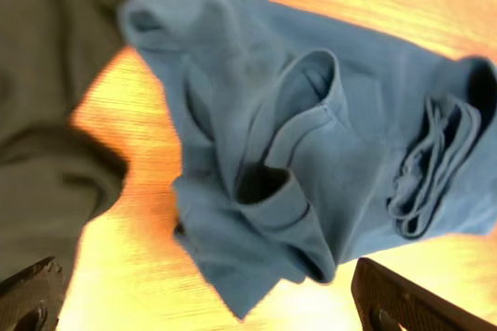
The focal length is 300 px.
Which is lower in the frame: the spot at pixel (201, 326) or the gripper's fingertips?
The spot at pixel (201, 326).
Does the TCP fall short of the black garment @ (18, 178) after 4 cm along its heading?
Yes.
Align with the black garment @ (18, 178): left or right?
left
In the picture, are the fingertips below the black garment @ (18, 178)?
Yes.
